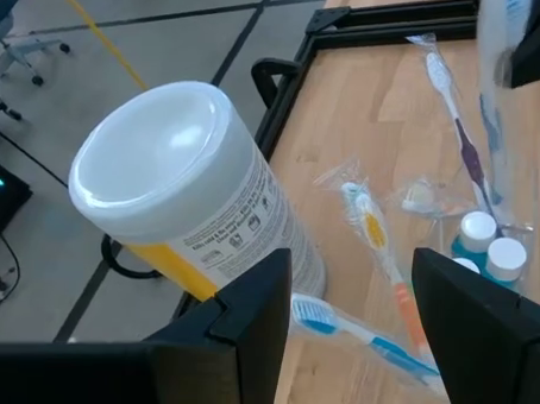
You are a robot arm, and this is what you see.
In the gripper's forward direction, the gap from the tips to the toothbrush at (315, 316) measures 2 inches.
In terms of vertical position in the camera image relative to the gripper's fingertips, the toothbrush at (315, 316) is further down.
